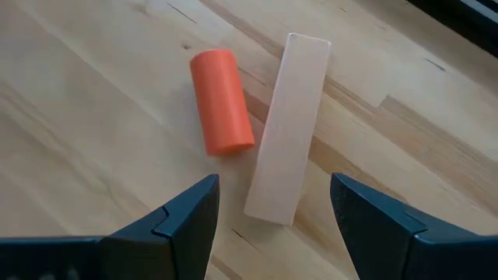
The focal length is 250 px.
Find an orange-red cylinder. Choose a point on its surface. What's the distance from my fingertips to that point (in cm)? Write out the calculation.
Where the fingertips would meet: at (279, 183), depth ≈ 10.9 cm
Orange-red cylinder: at (222, 100), depth ≈ 15.2 cm
Ahead = object depth − fingertip depth = 15.2 − 10.9 = 4.3 cm
Right of the fingertips ≈ -3.0 cm
Down from the fingertips ≈ -4.2 cm
Straight-line distance = √(ahead² + right² + down²) = √(4.3² + (-3.0)² + (-4.2)²) = 6.7 cm
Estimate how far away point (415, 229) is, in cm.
6.1
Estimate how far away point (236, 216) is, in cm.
16.6
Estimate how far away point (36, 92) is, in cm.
18.1
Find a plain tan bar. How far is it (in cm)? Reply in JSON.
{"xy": [289, 127], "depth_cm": 16.6}
